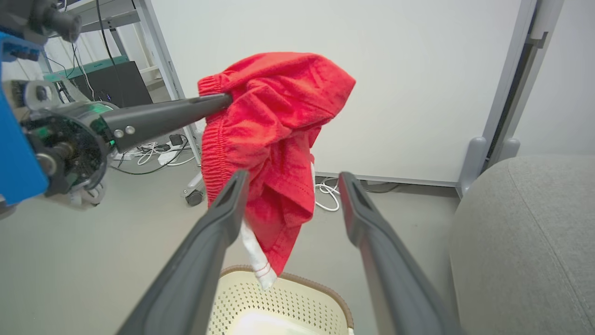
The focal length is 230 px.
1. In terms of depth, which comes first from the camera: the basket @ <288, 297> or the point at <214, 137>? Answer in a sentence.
That would be the point at <214, 137>.
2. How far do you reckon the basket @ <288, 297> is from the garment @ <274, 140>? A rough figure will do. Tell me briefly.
Approximately 17 inches.
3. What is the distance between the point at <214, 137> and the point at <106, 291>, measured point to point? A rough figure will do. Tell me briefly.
Straight line: 31 inches.
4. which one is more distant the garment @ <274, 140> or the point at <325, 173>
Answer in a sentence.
I think the point at <325, 173>.
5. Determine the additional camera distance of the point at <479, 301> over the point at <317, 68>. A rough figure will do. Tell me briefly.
Estimated 6 inches.
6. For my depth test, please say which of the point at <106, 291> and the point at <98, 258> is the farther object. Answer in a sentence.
The more distant is the point at <98, 258>.
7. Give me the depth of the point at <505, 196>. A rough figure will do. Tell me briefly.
13 inches or so.
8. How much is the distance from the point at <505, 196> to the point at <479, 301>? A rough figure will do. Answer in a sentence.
The distance is about 6 inches.
